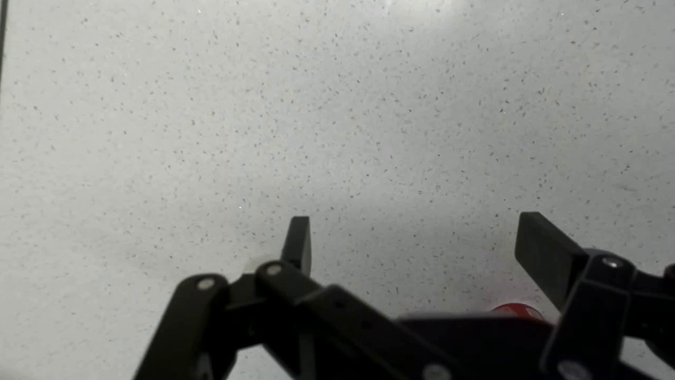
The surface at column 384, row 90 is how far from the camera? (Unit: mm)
Roughly 308 mm from the viewpoint.
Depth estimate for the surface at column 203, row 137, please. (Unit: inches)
It's roughly 13.2 in from the lens.
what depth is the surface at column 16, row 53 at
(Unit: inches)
Roughly 13.5 in from the viewpoint.
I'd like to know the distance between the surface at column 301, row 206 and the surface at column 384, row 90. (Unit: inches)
It comes to 4.7 in.
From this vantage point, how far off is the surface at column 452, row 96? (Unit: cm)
Close to 30.2 cm.
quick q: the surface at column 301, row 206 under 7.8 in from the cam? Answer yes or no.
no
